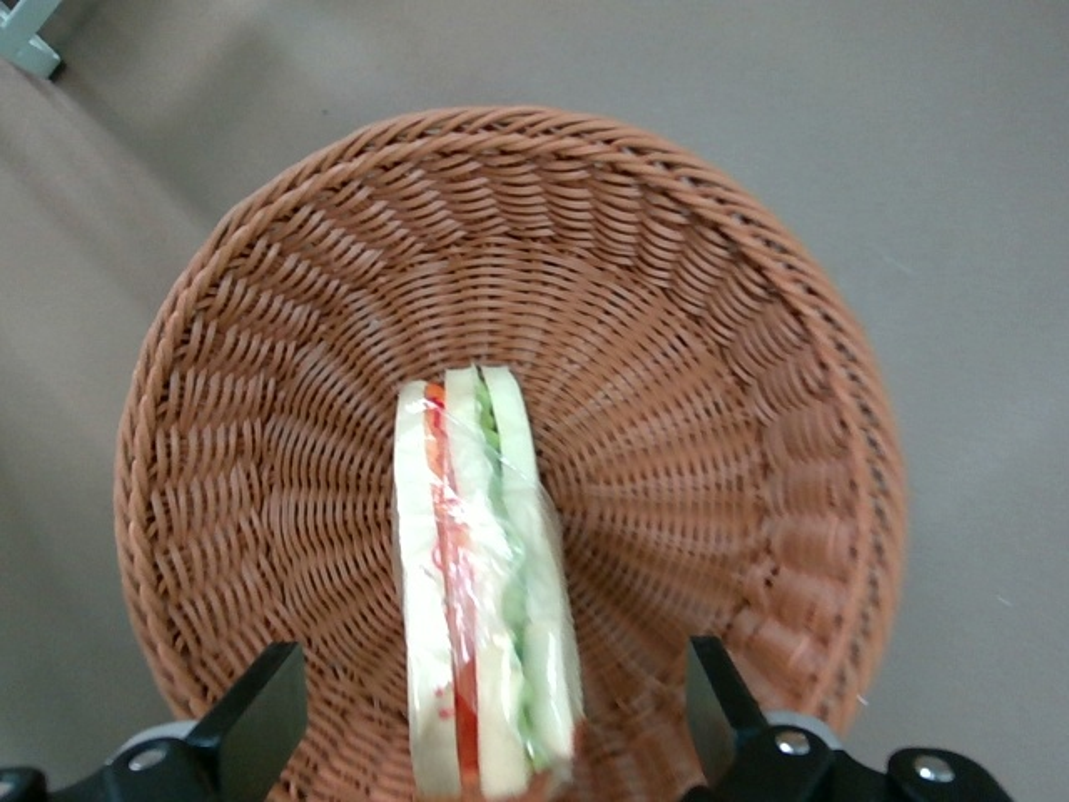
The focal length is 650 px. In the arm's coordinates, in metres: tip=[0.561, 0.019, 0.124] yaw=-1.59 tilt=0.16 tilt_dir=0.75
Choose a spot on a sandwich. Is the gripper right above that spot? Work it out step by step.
Sandwich: pixel (483, 585)
Where the gripper would land: (511, 579)
Error right in the image: about -0.008 m
Error up in the image: about -0.001 m
Image right, in the arm's axes = (cos(yaw), sin(yaw)) = (cos(-1.59), sin(-1.59)) = (-0.019, -1.000)
Image up, in the arm's axes = (-sin(yaw), cos(yaw)) = (1.000, -0.019)
Move = error right * image right + error up * image up = -0.008 * (-0.019, -1.000) + (-0.001) * (1.000, -0.019) = (-0.001, 0.008) m
Target = tip + move = (0.561, 0.019) + (-0.001, 0.008) = (0.560, 0.027) m
Distance to move = sqrt((-0.001)^2 + 0.008^2) = 0.008 m
Lined up (within 0.02 m)? 0.008 < 0.02, so yes
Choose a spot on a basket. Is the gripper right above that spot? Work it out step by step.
Basket: pixel (702, 333)
Where the gripper would land: (511, 579)
Error right in the image: about 0.069 m
Error up in the image: about 0.078 m
Image right, in the arm's axes = (cos(yaw), sin(yaw)) = (cos(-1.59), sin(-1.59)) = (-0.019, -1.000)
Image up, in the arm's axes = (-sin(yaw), cos(yaw)) = (1.000, -0.019)
Move = error right * image right + error up * image up = 0.069 * (-0.019, -1.000) + 0.078 * (1.000, -0.019) = (0.077, -0.070) m
Target = tip + move = (0.561, 0.019) + (0.077, -0.070) = (0.638, -0.051) m
Distance to move = sqrt(0.077^2 + (-0.070)^2) = 0.104 m
Lined up (within 0.02 m)? 0.104 >= 0.02, so no
